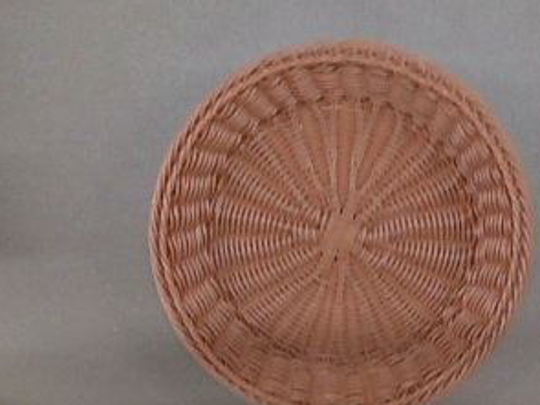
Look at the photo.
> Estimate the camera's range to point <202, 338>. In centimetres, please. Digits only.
56.2
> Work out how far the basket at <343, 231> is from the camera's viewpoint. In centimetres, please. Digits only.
58.4
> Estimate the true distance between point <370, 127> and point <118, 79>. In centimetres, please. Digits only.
21.1
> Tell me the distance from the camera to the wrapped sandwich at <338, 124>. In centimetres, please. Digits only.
Not in the image.
